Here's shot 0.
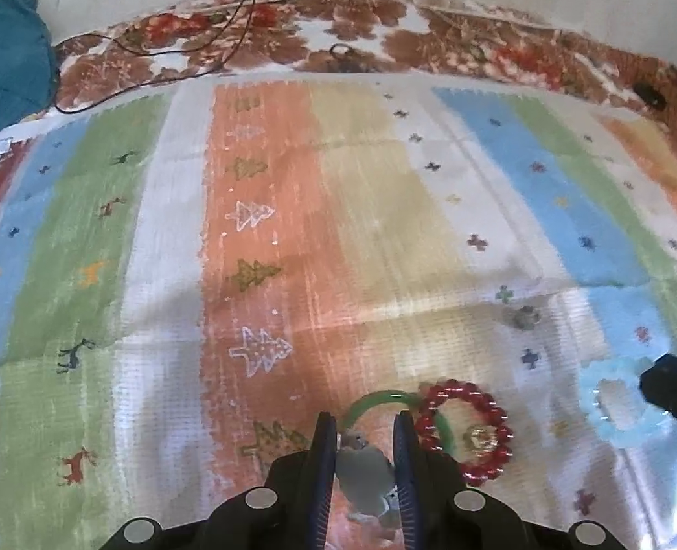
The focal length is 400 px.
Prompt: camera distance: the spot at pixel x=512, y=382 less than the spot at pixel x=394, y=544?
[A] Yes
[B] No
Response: B

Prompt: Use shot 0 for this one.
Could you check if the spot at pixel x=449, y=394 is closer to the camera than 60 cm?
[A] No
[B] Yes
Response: B

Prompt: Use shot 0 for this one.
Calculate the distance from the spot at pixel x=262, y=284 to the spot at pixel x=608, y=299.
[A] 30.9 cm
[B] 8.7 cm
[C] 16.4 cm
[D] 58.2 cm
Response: A

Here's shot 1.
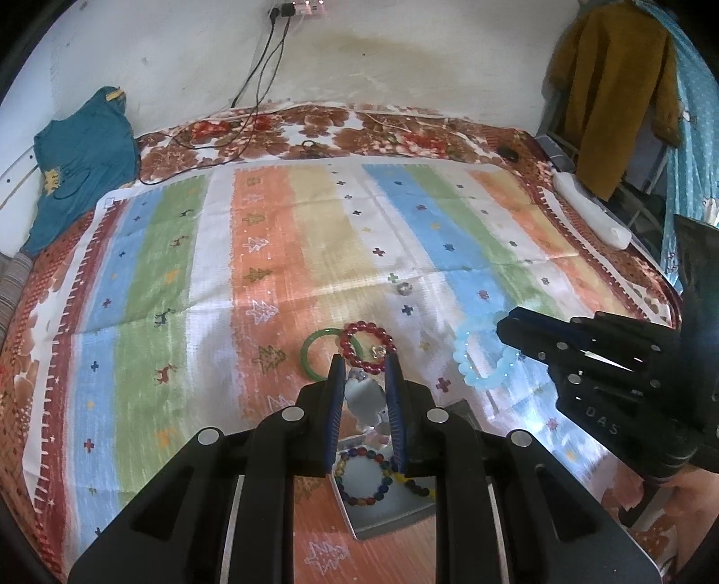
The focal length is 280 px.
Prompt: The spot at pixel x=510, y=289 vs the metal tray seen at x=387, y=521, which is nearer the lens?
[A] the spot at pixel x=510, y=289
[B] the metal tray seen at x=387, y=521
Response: B

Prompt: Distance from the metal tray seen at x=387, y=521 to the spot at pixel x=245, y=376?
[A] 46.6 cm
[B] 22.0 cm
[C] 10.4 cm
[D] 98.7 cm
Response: B

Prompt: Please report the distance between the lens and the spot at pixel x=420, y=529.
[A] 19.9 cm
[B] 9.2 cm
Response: A

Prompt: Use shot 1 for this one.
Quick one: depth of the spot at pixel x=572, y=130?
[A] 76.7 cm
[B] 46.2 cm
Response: A

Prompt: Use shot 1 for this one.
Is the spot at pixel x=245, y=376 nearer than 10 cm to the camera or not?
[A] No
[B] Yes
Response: A

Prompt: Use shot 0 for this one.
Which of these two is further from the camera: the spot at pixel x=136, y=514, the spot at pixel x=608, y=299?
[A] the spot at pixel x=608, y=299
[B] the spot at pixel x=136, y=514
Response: A

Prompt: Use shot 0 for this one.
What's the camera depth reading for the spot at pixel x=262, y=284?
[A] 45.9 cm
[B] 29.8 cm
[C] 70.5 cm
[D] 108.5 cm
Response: B

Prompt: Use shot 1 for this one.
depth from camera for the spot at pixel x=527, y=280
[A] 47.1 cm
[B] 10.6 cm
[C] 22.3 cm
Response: A

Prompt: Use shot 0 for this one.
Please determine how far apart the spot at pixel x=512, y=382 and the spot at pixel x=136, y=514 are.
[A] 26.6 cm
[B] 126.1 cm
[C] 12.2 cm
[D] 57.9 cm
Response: A

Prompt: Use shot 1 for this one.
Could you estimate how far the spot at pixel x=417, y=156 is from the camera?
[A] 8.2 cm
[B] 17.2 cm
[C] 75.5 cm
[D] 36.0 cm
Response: C

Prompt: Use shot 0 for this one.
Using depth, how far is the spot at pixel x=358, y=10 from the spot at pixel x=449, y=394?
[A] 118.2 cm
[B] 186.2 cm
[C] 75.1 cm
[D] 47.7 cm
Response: C

